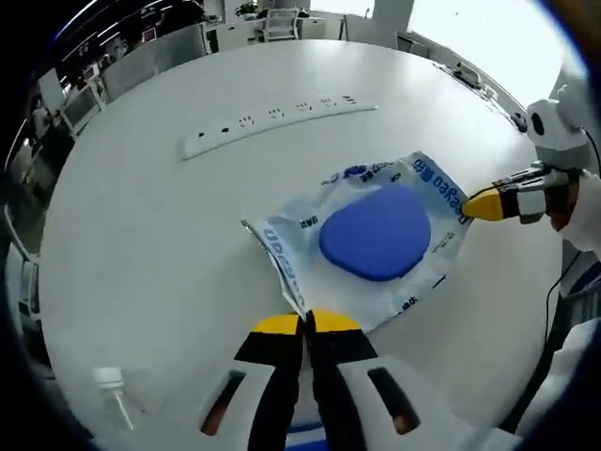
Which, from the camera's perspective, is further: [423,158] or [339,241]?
[423,158]

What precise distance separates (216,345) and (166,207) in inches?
5.33

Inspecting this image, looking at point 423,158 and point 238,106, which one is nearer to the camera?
point 423,158

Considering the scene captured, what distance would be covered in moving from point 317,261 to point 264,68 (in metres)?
0.428

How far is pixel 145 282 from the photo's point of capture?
0.125m

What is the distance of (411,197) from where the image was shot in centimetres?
17.1

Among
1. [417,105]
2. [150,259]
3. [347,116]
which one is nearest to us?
[150,259]

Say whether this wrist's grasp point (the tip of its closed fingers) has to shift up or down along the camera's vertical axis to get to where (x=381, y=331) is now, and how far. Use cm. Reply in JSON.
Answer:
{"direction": "down", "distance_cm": 2.8}

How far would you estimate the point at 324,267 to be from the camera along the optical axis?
0.139 metres

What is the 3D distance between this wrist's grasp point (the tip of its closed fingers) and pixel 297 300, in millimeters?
10

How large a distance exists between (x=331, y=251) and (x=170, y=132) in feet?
0.893

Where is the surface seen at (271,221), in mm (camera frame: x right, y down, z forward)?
(-24, -2, 140)

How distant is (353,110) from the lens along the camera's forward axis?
0.827 ft

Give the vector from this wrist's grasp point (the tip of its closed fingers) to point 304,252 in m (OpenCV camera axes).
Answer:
(0.001, -0.030, 0.015)

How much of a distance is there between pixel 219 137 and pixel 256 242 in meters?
0.147

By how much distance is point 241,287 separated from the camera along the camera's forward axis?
0.441 feet

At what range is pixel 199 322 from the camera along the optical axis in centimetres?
11.8

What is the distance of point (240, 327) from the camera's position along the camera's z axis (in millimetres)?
121

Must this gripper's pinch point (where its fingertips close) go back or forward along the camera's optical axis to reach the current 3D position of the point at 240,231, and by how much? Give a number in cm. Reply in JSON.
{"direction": "forward", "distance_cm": 3.0}

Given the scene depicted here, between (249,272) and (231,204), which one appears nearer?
(249,272)

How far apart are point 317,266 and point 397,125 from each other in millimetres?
244

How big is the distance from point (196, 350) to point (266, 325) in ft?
0.242

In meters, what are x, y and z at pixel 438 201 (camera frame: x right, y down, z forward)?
(0.134, -0.023, 0.169)

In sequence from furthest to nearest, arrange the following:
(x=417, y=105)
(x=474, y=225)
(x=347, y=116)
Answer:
(x=417, y=105), (x=347, y=116), (x=474, y=225)

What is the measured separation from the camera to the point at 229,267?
140mm

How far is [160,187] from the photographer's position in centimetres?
17.1

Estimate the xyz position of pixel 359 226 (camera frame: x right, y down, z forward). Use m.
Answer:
(0.041, 0.002, 0.151)
